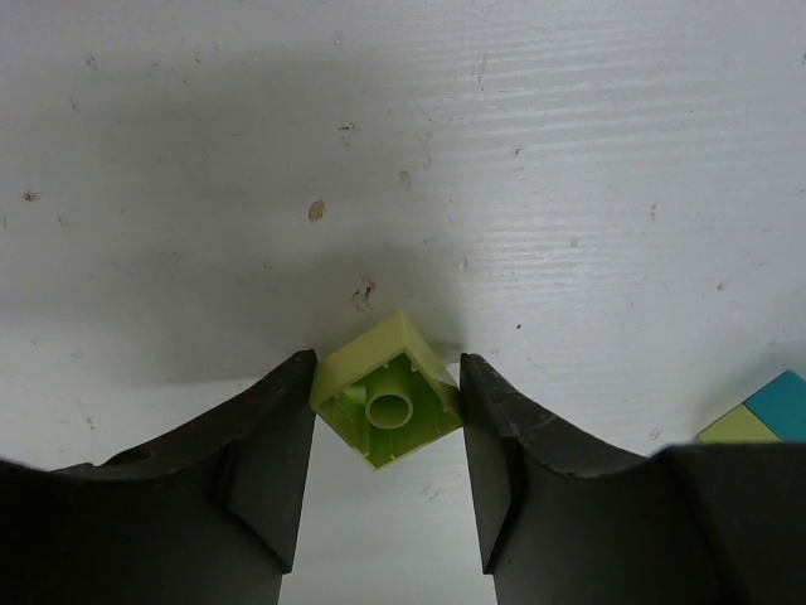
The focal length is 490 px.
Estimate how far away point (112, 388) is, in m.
0.151
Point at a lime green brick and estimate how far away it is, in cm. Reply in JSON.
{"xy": [384, 391], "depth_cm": 13.1}
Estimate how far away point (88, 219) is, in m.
0.126
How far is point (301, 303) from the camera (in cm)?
14.2
